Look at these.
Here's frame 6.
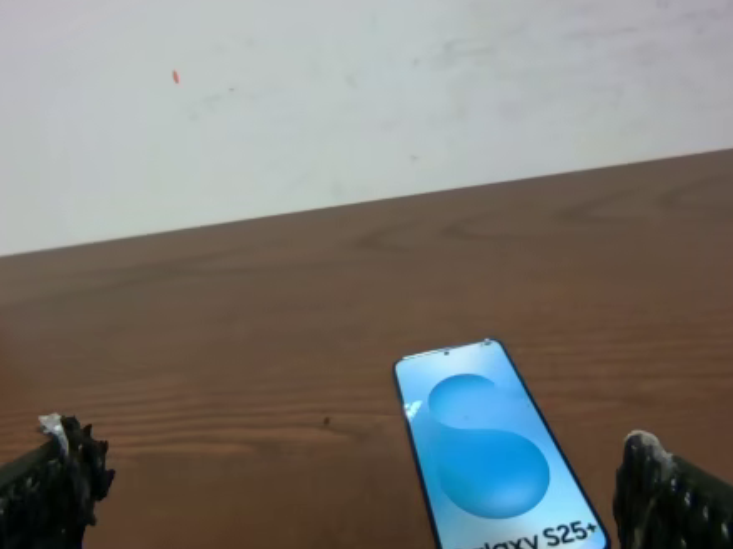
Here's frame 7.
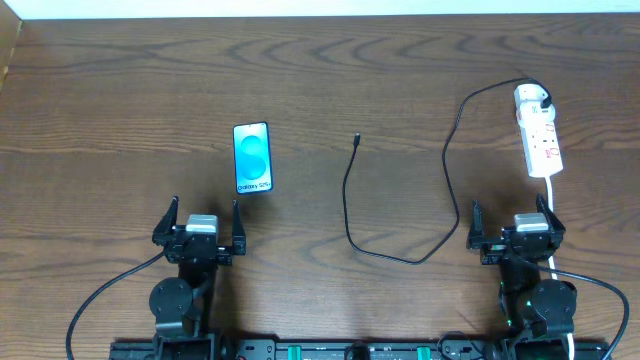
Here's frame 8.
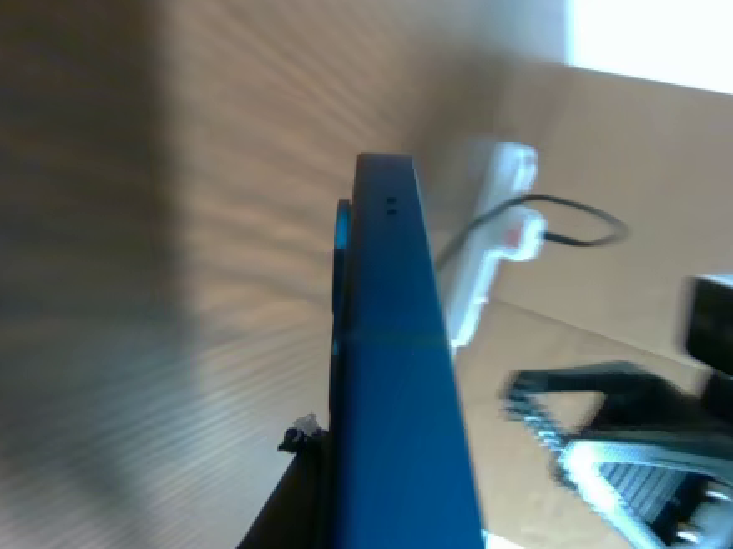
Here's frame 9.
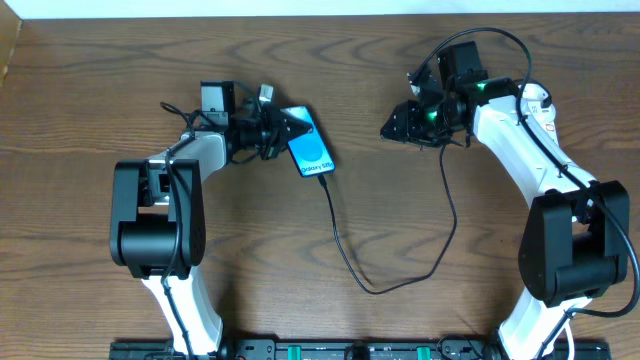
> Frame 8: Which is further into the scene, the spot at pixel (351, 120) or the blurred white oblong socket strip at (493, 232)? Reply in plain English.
The blurred white oblong socket strip at (493, 232) sits farther back.
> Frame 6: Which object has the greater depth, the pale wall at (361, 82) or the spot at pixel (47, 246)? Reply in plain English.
The spot at pixel (47, 246) is the farther one.
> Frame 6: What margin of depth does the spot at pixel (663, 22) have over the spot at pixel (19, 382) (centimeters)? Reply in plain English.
Estimated 10.0 cm.
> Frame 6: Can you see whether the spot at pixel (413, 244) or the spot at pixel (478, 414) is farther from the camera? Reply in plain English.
Farther: the spot at pixel (413, 244)
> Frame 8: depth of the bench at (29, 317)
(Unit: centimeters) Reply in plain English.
It's roughly 10.7 cm from the lens.
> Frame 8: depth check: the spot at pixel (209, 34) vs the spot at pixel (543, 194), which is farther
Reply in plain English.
The spot at pixel (543, 194) lies farther out.
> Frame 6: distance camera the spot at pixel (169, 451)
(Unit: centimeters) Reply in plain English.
Around 33.8 cm.
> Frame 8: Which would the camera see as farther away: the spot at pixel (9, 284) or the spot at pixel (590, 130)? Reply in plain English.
The spot at pixel (590, 130) is more distant.
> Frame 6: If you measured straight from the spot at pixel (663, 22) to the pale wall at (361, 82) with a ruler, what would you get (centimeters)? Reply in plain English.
I'd say 30.0 cm.
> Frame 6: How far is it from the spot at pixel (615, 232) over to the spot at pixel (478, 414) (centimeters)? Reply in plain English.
It's about 25.3 cm.
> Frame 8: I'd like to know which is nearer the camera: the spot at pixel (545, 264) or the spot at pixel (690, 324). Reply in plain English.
It's the spot at pixel (690, 324).
